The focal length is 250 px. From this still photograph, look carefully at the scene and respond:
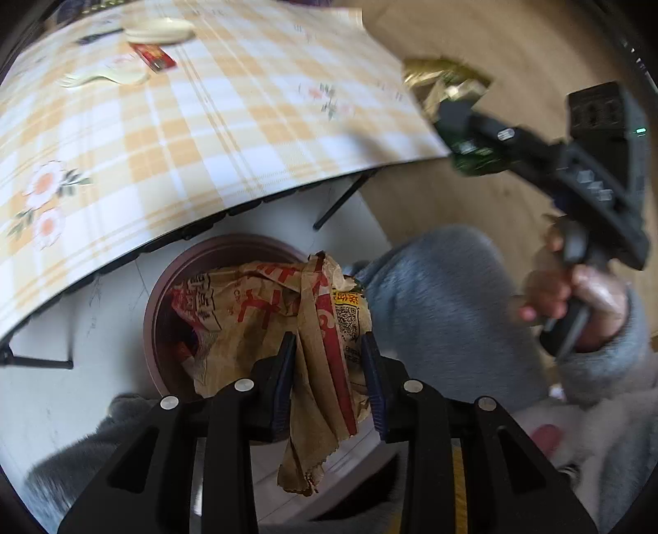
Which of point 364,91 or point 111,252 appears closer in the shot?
point 111,252

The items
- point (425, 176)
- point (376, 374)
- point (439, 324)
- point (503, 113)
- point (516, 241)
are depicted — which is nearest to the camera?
point (376, 374)

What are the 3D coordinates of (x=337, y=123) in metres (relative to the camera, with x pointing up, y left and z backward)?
(0.152, -0.010, -0.224)

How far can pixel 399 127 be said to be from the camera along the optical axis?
29.4 centimetres

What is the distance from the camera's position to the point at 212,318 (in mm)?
165

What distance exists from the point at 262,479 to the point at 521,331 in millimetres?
663

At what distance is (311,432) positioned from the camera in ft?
0.30

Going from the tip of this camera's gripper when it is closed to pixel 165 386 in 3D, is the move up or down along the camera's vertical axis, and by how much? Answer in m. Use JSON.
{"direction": "down", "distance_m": 0.084}

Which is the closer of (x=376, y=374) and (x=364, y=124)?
(x=376, y=374)

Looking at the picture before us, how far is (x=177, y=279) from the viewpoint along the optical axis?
0.26 m

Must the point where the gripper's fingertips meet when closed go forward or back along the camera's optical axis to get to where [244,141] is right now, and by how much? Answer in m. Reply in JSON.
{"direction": "forward", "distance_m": 0.031}

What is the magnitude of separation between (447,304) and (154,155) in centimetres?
31.6

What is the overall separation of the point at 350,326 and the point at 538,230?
704 mm

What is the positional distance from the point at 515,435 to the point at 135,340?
64.6cm

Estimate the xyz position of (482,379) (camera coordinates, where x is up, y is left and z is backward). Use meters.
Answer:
(-0.110, -0.159, -0.208)

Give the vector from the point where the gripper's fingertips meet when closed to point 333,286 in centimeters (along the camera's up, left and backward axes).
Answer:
(2.8, -0.4, -0.4)

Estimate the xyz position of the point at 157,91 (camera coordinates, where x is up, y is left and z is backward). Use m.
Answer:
(0.151, 0.141, -0.133)

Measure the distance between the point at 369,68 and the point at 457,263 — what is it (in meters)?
0.38

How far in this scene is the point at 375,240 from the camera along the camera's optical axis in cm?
91.0

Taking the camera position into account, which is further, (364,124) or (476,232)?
(476,232)

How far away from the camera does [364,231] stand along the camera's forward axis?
898mm

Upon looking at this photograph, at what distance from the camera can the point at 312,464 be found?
81mm

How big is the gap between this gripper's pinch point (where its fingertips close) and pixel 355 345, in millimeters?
19

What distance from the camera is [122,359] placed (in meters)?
0.41

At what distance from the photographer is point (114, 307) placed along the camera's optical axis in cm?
43.6

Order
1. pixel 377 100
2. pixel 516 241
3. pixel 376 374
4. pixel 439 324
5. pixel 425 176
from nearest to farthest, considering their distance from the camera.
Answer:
1. pixel 376 374
2. pixel 439 324
3. pixel 377 100
4. pixel 516 241
5. pixel 425 176

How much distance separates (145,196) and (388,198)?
83.3 cm
